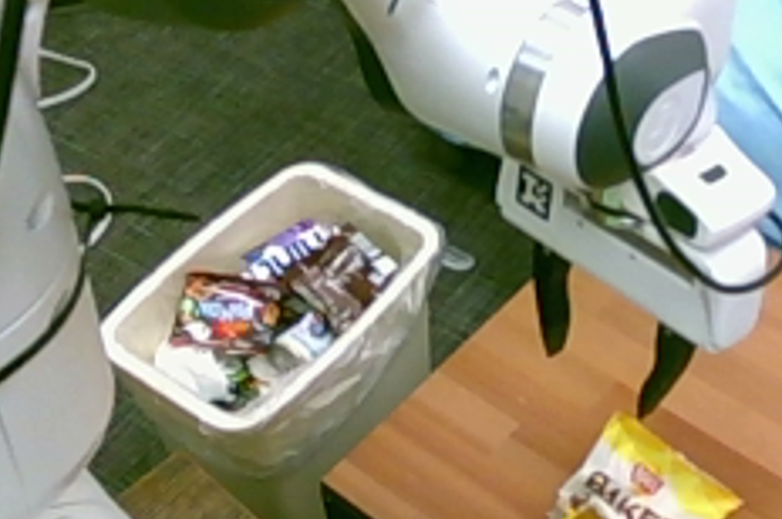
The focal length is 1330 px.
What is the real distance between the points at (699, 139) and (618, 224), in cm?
8.5
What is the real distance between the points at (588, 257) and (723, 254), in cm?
11.7
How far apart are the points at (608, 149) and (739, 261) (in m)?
0.151
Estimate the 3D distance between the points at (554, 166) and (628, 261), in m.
0.166
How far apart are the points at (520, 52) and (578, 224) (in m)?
0.209
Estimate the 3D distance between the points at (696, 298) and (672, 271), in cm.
2.2
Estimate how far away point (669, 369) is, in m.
0.867
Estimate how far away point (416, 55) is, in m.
0.697
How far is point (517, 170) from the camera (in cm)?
88.3
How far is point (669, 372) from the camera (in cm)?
87.1
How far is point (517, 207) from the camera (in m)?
0.899
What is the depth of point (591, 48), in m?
0.659
